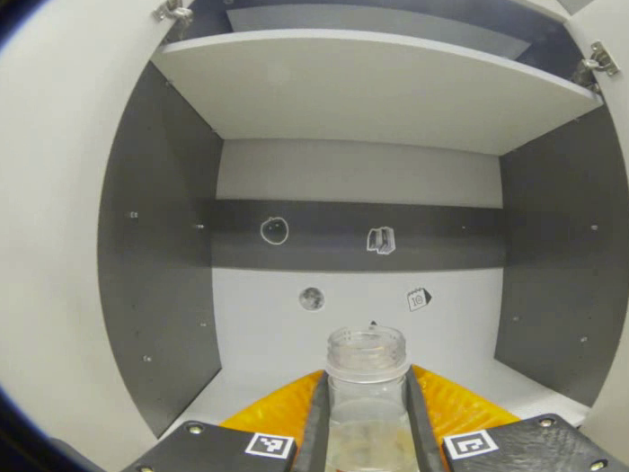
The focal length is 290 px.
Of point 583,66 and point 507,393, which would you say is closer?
point 583,66

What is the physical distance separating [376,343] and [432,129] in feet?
1.168

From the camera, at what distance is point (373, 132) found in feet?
1.274

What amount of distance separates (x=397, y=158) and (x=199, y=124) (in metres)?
0.306

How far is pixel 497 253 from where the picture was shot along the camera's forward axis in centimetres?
42.0

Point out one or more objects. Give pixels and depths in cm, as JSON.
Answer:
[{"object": "cabinet", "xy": [368, 84], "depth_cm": 26.3}, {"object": "bottle", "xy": [368, 426], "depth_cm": 10.3}]

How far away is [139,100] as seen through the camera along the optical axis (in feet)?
0.664

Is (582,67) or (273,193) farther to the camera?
(273,193)

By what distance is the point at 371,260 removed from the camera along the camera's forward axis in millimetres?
416

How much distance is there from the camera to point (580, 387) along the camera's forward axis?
189 mm

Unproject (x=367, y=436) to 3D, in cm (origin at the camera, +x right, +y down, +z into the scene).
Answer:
(1.8, 10.7, 10.1)

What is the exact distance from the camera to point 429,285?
41.6 centimetres

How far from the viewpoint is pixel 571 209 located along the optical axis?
0.840ft

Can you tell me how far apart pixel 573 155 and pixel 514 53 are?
0.737 feet

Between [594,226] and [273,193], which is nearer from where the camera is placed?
[594,226]

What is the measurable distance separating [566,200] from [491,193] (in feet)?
0.538

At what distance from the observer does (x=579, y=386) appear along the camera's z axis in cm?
19.3

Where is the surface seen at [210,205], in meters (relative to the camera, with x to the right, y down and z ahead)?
(-0.160, -0.050, 0.417)
